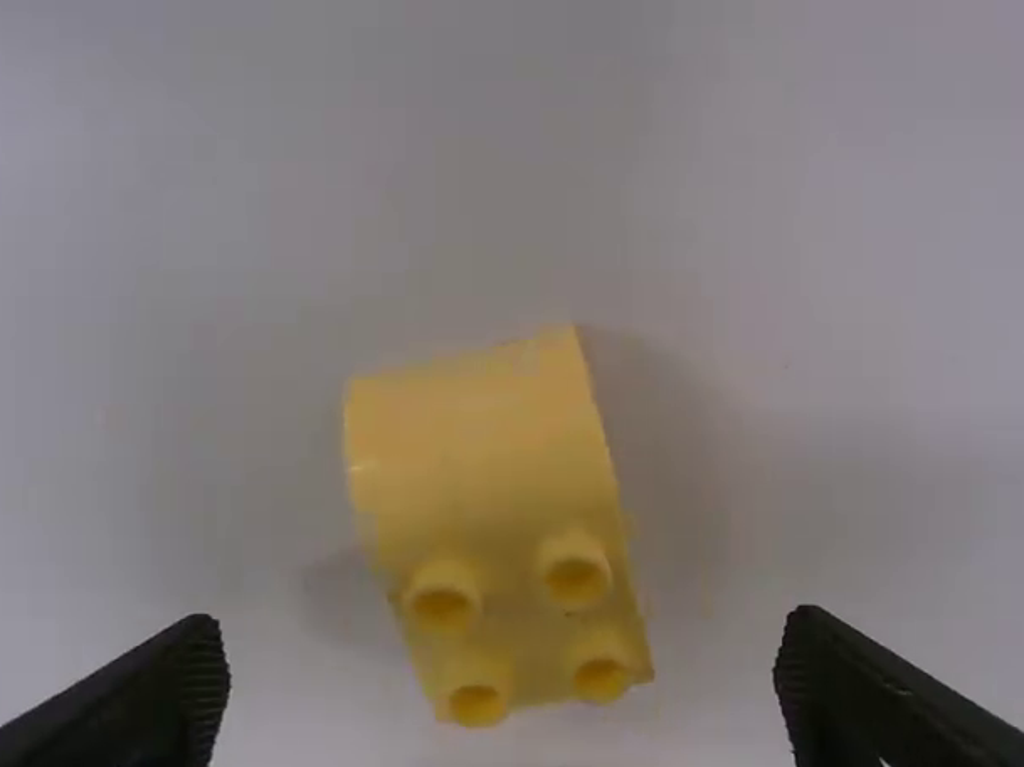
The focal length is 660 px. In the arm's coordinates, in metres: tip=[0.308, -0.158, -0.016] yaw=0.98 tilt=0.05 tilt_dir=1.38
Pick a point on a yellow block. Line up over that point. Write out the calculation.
Yellow block: pixel (495, 488)
Spot straight below the gripper: (503, 648)
Offset right in the picture ≈ -0.001 m
Offset up in the picture ≈ 0.029 m
Picture right, in the arm's axes = (cos(yaw), sin(yaw)) = (cos(0.98), sin(0.98)) = (0.557, 0.830)
Picture up, in the arm's axes = (-sin(yaw), cos(yaw)) = (-0.830, 0.557)
Move = offset right * picture right + offset up * picture up = -0.001 * (0.557, 0.830) + 0.029 * (-0.830, 0.557) = (-0.025, 0.015) m
Goal = tip + move = (0.308, -0.158) + (-0.025, 0.015) = (0.283, -0.143) m
Length of the move = sqrt((-0.025)^2 + 0.015^2) = 0.029 m
Lined up before the move (within 0.02 m)? 0.029 >= 0.02, so no
